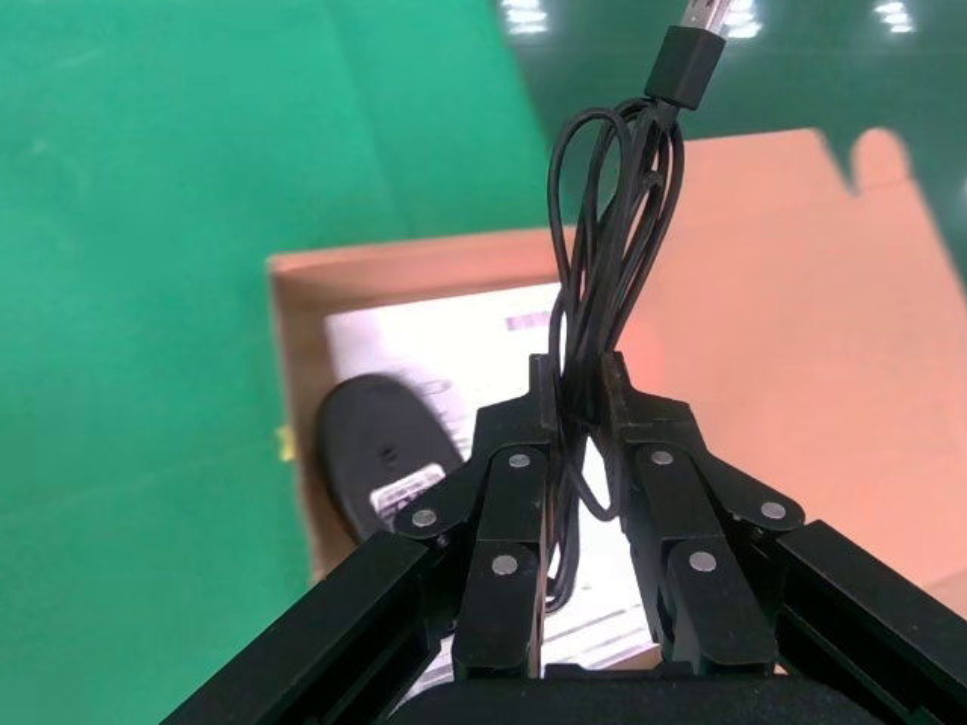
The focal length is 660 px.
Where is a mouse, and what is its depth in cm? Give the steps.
Location: (375, 446)
Edge pixels: (325, 477), (437, 416)
Size in pixels = sqrt((437 - 325)**2 + (477 - 416)**2) = 128 px
Actual size ~ 5.9 cm
Distance = focal length * actual size / size in pixels = 660 * 5.9 / 128 = 30.4 cm
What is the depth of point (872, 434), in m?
0.372
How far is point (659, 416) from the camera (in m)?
0.129
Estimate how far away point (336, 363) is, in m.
0.338
